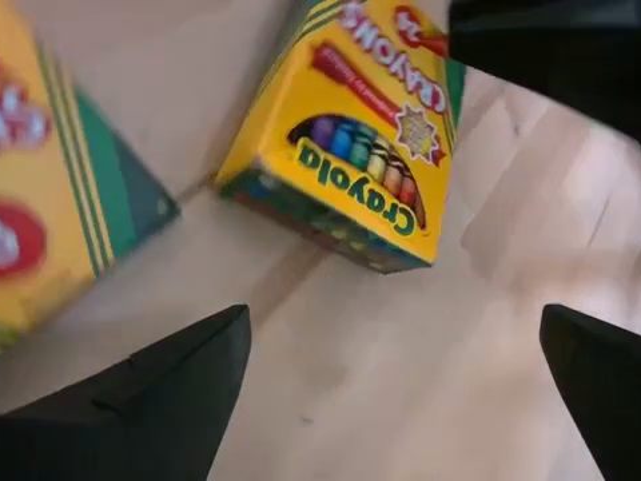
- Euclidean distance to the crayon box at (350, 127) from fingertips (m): 0.064
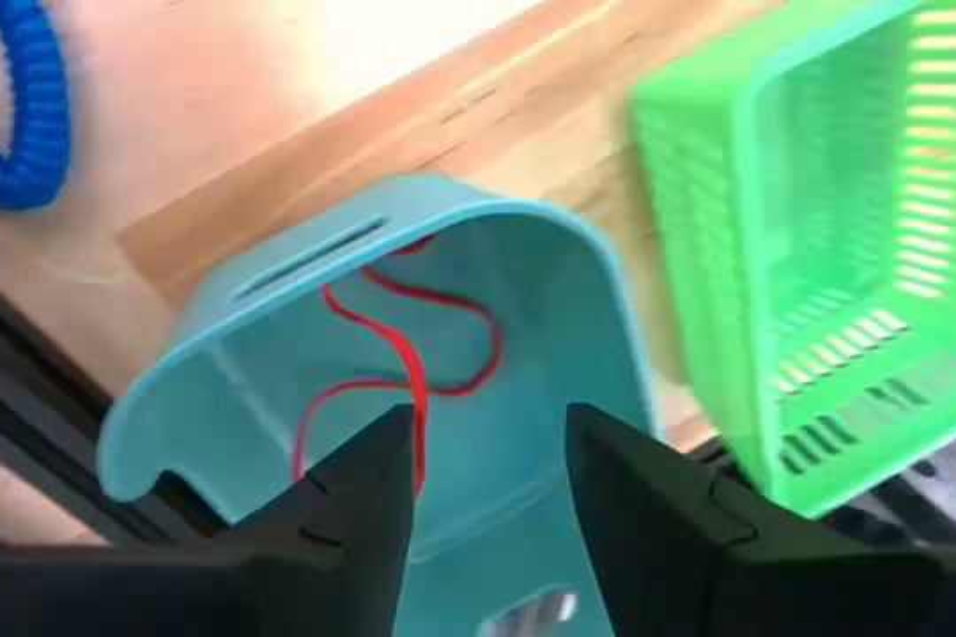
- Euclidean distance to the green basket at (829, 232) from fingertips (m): 0.172
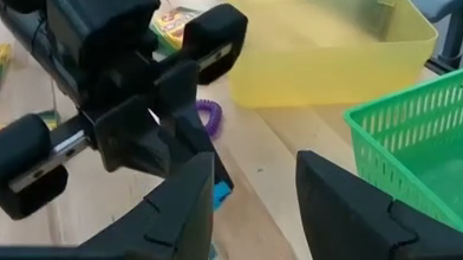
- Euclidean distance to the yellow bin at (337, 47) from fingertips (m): 0.232
